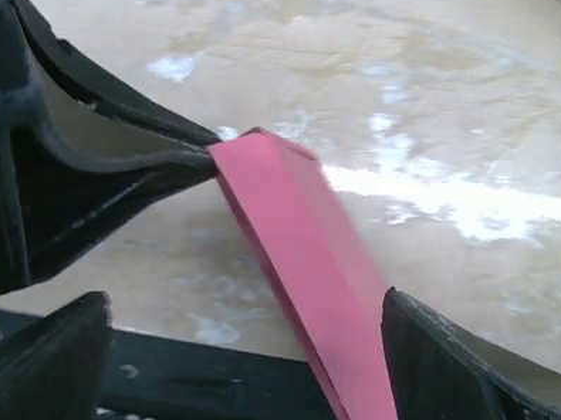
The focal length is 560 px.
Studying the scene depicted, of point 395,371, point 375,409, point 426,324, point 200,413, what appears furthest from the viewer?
point 200,413

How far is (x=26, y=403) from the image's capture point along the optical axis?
92 mm

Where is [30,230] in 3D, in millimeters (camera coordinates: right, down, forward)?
(-70, 6, 152)

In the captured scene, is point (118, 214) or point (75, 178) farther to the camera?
point (118, 214)

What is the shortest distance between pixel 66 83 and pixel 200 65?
0.170 m

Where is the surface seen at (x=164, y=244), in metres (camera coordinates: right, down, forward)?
(-0.060, 0.018, 0.285)

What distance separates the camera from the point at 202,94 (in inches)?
11.57

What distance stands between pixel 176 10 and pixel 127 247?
129 mm

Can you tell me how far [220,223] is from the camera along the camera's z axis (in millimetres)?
285

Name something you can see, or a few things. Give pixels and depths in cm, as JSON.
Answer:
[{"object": "paper box", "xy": [316, 264], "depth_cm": 19.7}]

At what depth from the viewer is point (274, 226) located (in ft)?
0.650

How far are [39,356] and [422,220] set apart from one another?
0.214 meters

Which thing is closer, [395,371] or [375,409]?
[395,371]

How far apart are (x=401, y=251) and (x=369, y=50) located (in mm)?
104

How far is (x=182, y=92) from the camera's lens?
0.967ft

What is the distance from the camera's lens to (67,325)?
0.375ft

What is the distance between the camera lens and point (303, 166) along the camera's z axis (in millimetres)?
235

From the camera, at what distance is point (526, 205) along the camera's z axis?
10.89 inches
